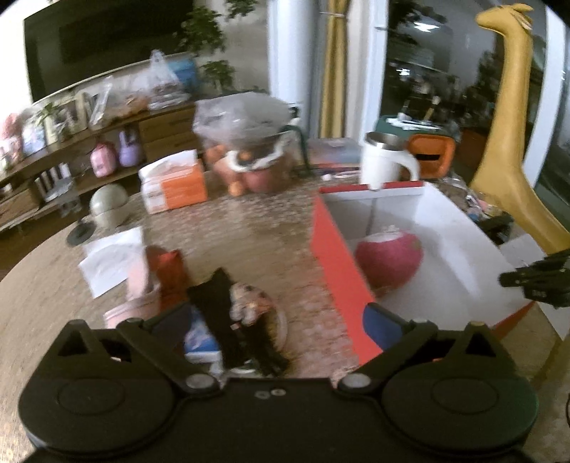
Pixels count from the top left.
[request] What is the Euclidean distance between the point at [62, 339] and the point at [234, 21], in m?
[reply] 1.915 m
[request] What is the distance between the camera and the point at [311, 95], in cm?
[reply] 156.1 cm
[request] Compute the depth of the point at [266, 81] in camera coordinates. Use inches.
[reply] 64.2 in
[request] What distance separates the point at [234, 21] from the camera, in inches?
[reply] 49.9 in
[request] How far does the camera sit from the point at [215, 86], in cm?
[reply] 152.2 cm
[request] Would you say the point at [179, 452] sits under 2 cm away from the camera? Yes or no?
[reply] no
